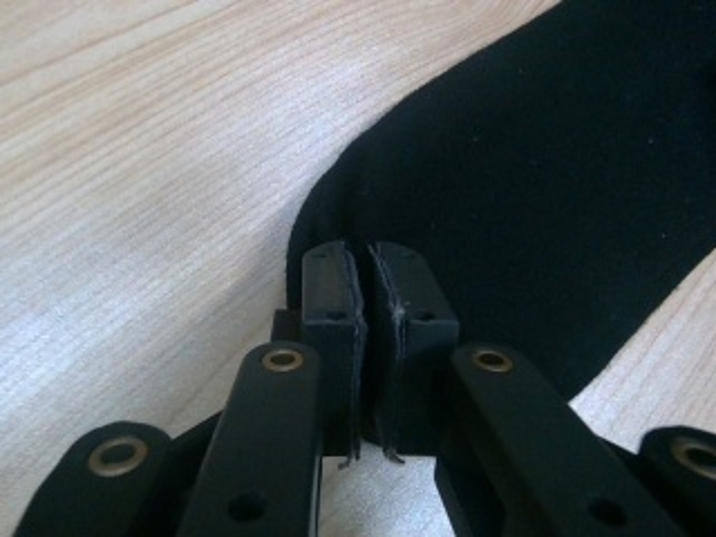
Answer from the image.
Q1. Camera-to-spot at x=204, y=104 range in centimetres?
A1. Approx. 13.0 centimeters

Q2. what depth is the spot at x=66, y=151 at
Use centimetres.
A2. Approx. 11.8 centimeters

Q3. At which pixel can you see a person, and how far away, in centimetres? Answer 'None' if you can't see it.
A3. None

